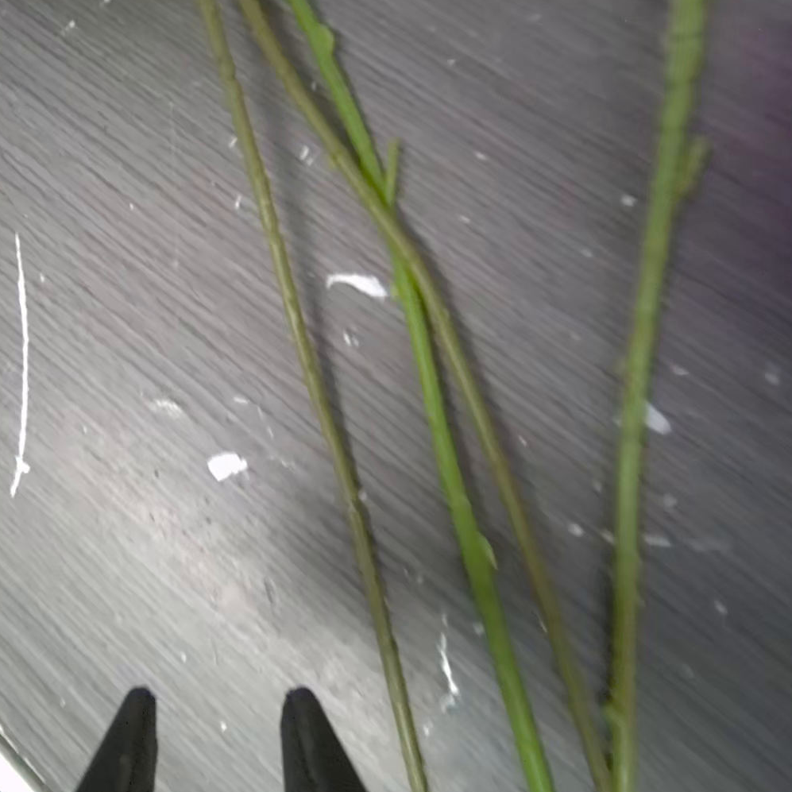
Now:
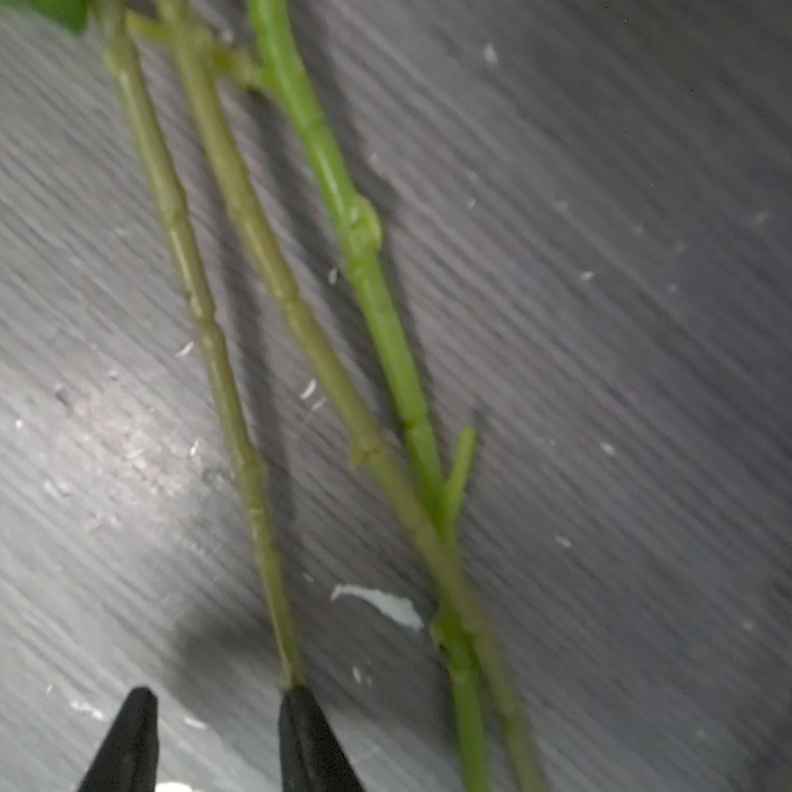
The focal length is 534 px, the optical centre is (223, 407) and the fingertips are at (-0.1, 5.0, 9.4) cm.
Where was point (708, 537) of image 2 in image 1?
[550, 200]
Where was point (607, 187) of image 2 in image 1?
[454, 15]
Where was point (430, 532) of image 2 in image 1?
[378, 203]
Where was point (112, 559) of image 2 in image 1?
[185, 285]
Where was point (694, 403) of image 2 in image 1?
[523, 120]
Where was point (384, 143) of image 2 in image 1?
[335, 13]
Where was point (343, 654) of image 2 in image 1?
[337, 325]
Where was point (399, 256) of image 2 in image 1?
[348, 68]
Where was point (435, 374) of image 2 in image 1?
[375, 130]
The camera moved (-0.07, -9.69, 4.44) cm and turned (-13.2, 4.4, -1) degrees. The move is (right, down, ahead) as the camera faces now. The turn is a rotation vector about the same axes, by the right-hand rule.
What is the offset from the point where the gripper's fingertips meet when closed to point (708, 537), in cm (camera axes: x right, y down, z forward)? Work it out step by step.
In image 1: (550, 200)
Lens distortion: small
With the camera's turn undone = (550, 200) rotated by (13.2, -4.4, 1) degrees = (537, 62)
Parallax in y = 62 - 537 = -475 px
Pixels from centre = 62 - 407 = -345 px
Depth = (focal length × move down - pixels from centre × move ahead) / parallax = (534 × (-9.69) - (-345) × 4.44) / (-475) = (-5174.46 - (-1531.8)) / (-475) = -3642.66 / (-475) = 7.7 cm
Right of the camera ≈ 7.0 cm
Down from the camera ≈ 1.7 cm
Offset = (right, down, depth) - fingertips = (7.0, 1.7, 7.7) - (-0.1, 5.0, 9.4) = (7.1, -3.3, -1.7) cm
If I closed now, would that point be between the fingertips? no
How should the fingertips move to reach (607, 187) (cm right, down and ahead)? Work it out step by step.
In image 1: (454, 15)
Lens distortion: small, but non-square pixels can throw off triangulation
Estimated depth ≈ 7.5 cm
Right of the camera ≈ 5.4 cm
Down from the camera ≈ -2.9 cm
Offset = (right, down, depth) - fingertips = (5.4, -2.9, 7.5) - (-0.1, 5.0, 9.4) = (5.5, -7.9, -1.9) cm
If I closed now, would that point be between the fingertips? no
